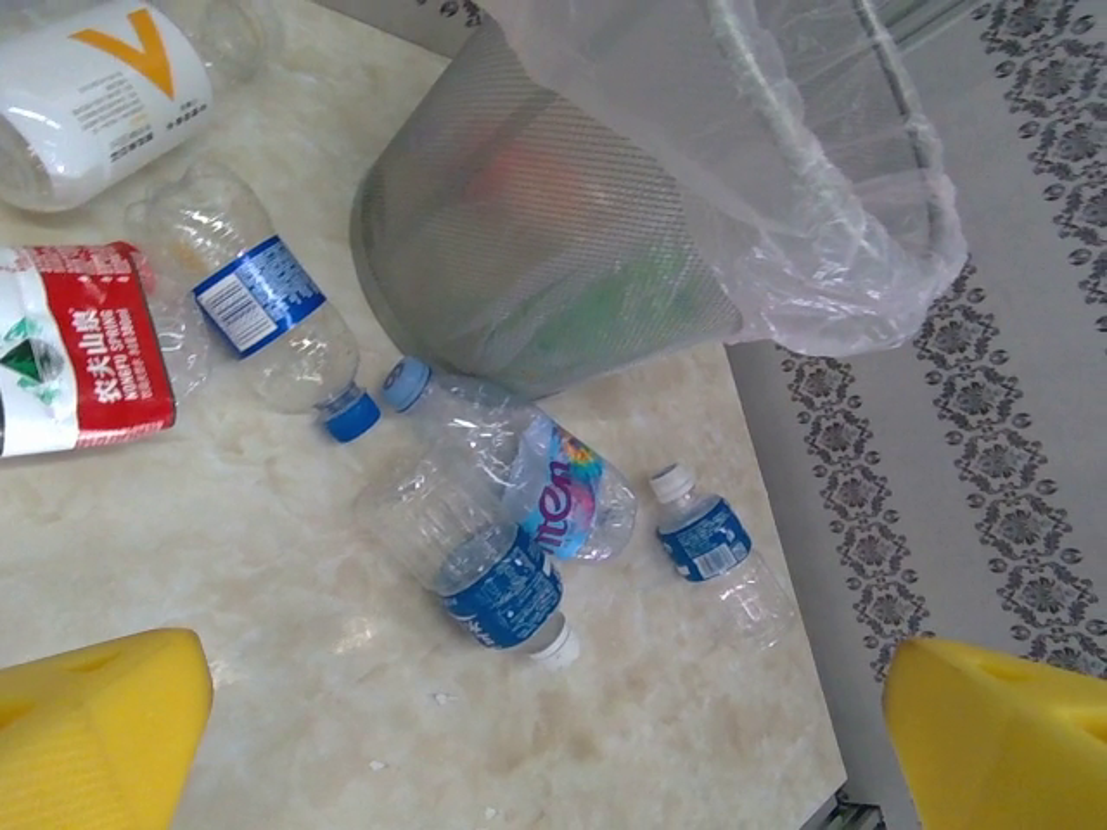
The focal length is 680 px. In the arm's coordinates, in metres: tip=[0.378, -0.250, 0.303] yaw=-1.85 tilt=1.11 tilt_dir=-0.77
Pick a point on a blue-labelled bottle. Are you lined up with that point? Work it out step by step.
Blue-labelled bottle: at (499, 580)
Spot straight below the gripper: (74, 716)
Error right in the picture ~ 0.172 m
Error up in the picture ~ 0.076 m
Picture right, in the arm's axes = (cos(yaw), sin(yaw)) = (cos(-1.85), sin(-1.85)) = (-0.276, -0.961)
Picture up, in the arm's axes = (-sin(yaw), cos(yaw)) = (0.961, -0.276)
Move = error right * picture right + error up * picture up = 0.172 * (-0.276, -0.961) + 0.076 * (0.961, -0.276) = (0.026, -0.186) m
Target = tip + move = (0.378, -0.250) + (0.026, -0.186) = (0.404, -0.436) m
Distance to move = sqrt(0.026**2 + (-0.186)**2) = 0.188 m
Lined up (within 0.02 m)? 0.188 >= 0.02, so no
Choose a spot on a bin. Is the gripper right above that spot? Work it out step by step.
Bin: at (554, 242)
Spot straight below the gripper: (74, 716)
Error right in the picture ~ 0.116 m
Error up in the picture ~ 0.219 m
Picture right, in the arm's axes = (cos(yaw), sin(yaw)) = (cos(-1.85), sin(-1.85)) = (-0.276, -0.961)
Picture up, in the arm's axes = (-sin(yaw), cos(yaw)) = (0.961, -0.276)
Move = error right * picture right + error up * picture up = 0.116 * (-0.276, -0.961) + 0.219 * (0.961, -0.276) = (0.178, -0.172) m
Target = tip + move = (0.378, -0.250) + (0.178, -0.172) = (0.556, -0.422) m
Distance to move = sqrt(0.178**2 + (-0.172)**2) = 0.248 m
Lined up (within 0.02 m)? 0.248 >= 0.02, so no
